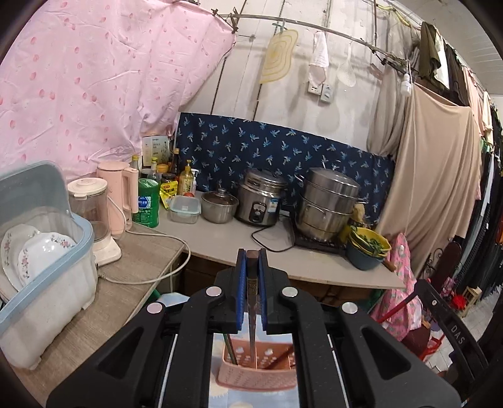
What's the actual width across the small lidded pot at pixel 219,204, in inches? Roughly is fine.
7 in.
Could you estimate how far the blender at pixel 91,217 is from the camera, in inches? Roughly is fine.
16 in.
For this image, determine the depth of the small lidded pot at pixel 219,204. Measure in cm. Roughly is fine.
89 cm.
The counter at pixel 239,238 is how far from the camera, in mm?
839 mm.
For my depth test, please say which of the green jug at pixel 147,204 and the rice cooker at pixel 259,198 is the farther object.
The rice cooker.
